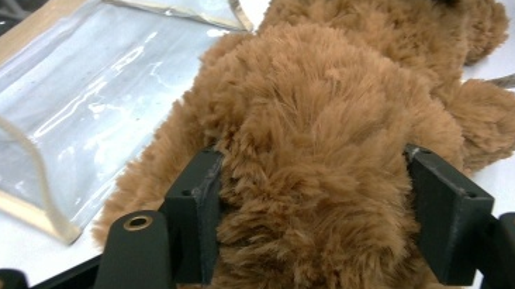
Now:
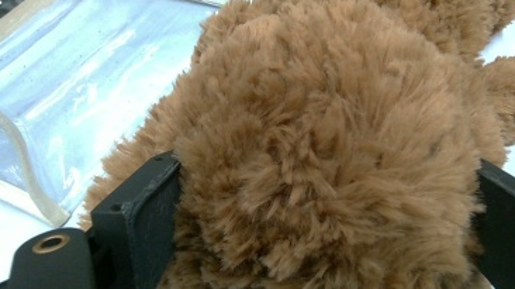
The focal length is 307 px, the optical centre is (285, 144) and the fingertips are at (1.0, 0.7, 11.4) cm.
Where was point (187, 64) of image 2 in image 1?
[194, 83]
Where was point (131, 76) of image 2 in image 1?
[139, 94]
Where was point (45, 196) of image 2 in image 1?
[58, 212]
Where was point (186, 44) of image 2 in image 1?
[191, 63]
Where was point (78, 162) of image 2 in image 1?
[87, 179]
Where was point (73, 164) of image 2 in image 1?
[83, 181]
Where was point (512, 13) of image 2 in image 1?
[499, 36]
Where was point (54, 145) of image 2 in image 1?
[64, 161]
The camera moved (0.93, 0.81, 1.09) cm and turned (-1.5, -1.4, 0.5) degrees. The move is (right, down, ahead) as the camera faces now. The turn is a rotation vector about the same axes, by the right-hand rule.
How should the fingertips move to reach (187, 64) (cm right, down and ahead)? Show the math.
Same point in image 1: (194, 83)
Lens distortion: small
With the camera's turn undone = (194, 83) rotated by (1.5, 1.4, -0.5) degrees = (201, 76)
Parallax in x = 201 - 187 = 14 px
Pixels from centre = 201 - 285 = -84 px
Depth = (focal length × move right - pixels from centre × move ahead) / parallax = (307 × 0.93 - (-84) × 1.09) / 14 = (285.51 - (-91.56)) / 14 = 377.07 / 14 = 26.9 cm
Right of the camera = (x - centre x) × depth / focal length = (187 - 285) × 26.9 / 307 = -8.6 cm
Down from the camera = (y - centre y) × depth / focal length = (64 - 144) × 26.9 / 307 = -7.0 cm
Offset = (right, down, depth) - fingertips = (-8.6, -7.0, 26.9) - (1.0, 0.7, 11.4) = (-9.6, -7.7, 15.5) cm
Would closing now pinch that exact spot? no
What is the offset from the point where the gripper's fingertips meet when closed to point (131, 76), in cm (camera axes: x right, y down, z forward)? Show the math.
Same point in image 1: (139, 94)
Lens distortion: small
With the camera's turn undone = (139, 94) rotated by (1.5, 1.4, -0.5) degrees = (147, 88)
Parallax in x = 147 - 131 = 16 px
Pixels from centre = 147 - 285 = -138 px
Depth = (focal length × move right - pixels from centre × move ahead) / parallax = (307 × 0.93 - (-138) × 1.09) / 16 = (285.51 - (-150.42)) / 16 = 435.93 / 16 = 27.2 cm
Right of the camera ≈ -13.8 cm
Down from the camera ≈ -6.0 cm
Offset = (right, down, depth) - fingertips = (-13.8, -6.0, 27.2) - (1.0, 0.7, 11.4) = (-14.8, -6.7, 15.8) cm
Would closing now pinch that exact spot? no
